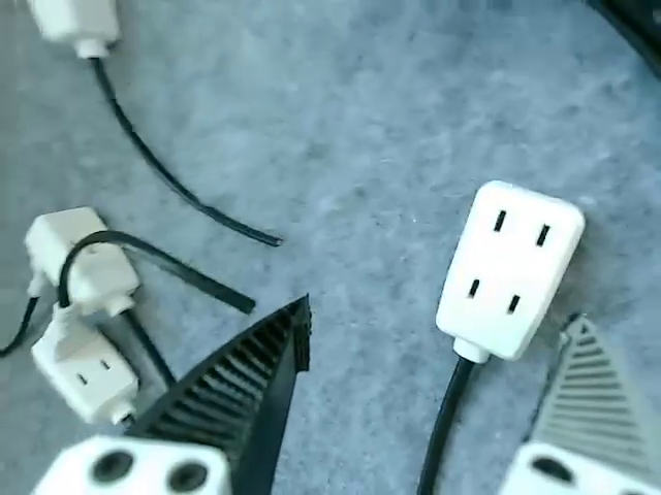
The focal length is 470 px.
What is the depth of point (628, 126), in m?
0.13
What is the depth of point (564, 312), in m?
0.15
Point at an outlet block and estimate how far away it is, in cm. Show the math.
Location: (508, 270)
Edge pixels: (477, 349), (537, 193)
Span in the image = √((537 − 477)² + (349 − 193)²) = 167 px
True span ≈ 5.1 cm
Depth = focal length × true span ÷ span in the image = 470 × 5.1 ÷ 167 = 14.4 cm
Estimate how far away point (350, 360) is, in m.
0.18
